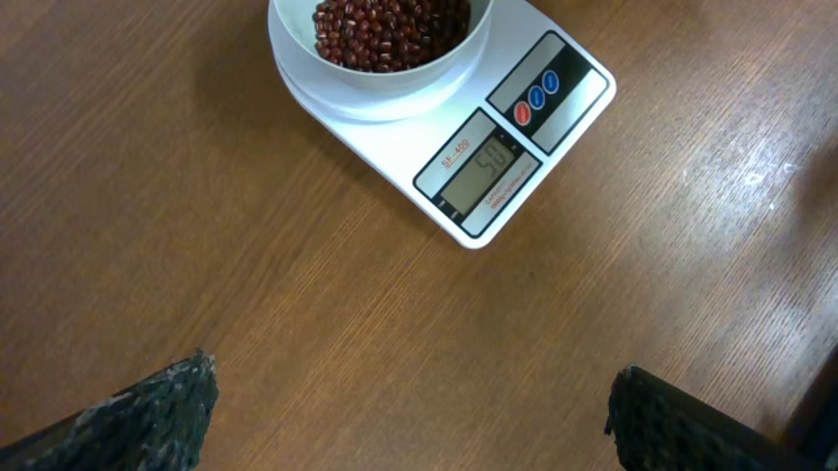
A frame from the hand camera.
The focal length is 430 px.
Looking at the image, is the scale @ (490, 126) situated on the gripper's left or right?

Right.

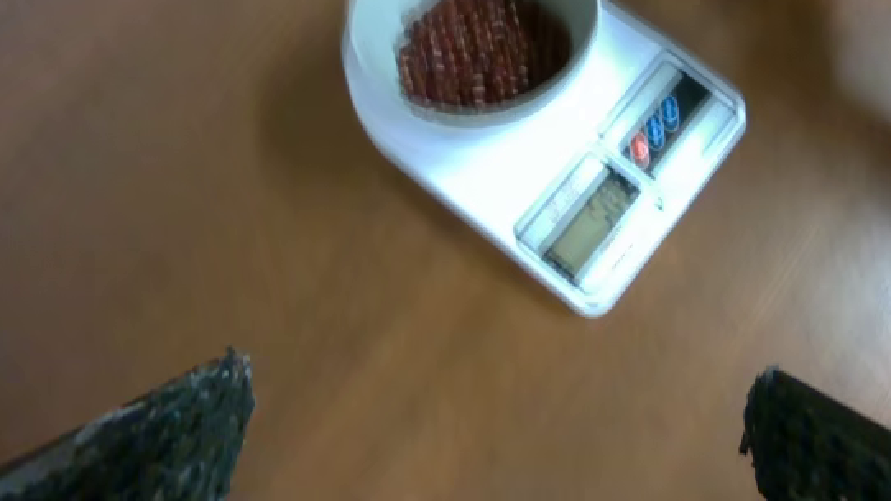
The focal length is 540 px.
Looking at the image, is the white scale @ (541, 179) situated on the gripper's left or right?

Right.

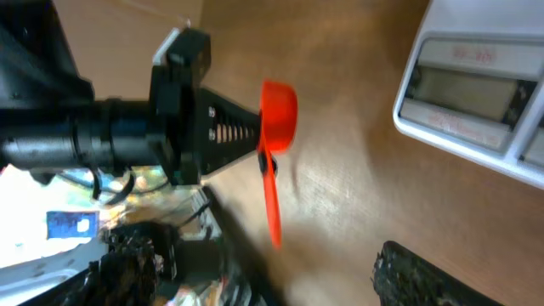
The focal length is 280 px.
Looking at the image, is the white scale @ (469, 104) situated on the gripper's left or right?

Right.

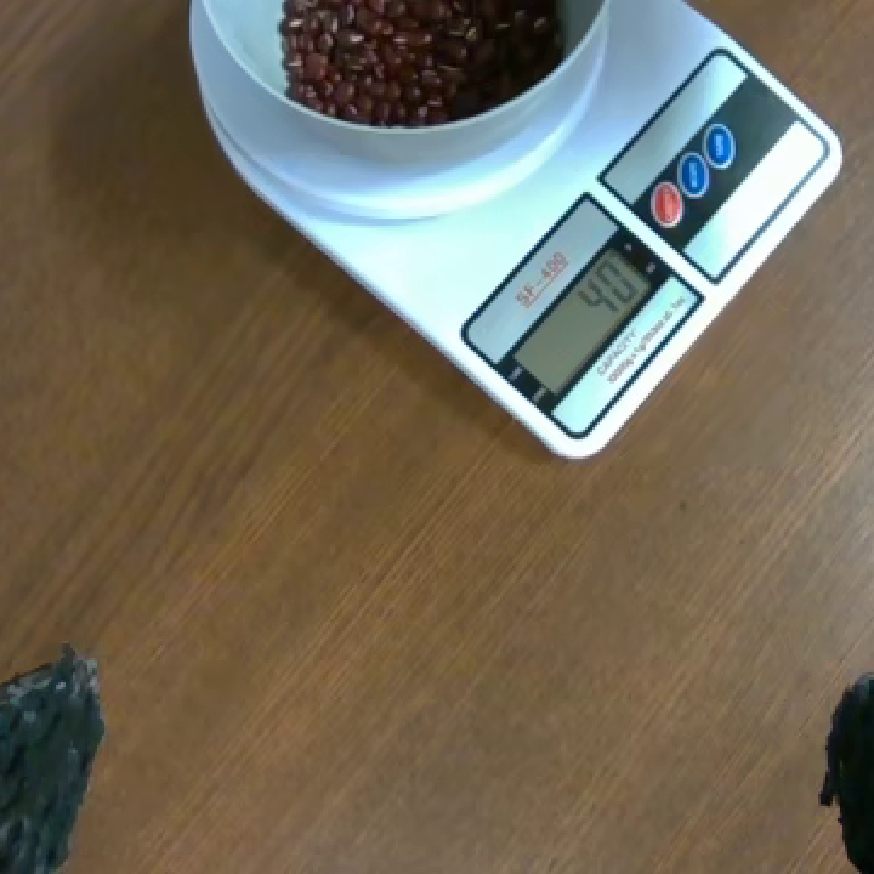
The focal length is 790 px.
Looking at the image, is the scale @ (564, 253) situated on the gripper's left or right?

Right.

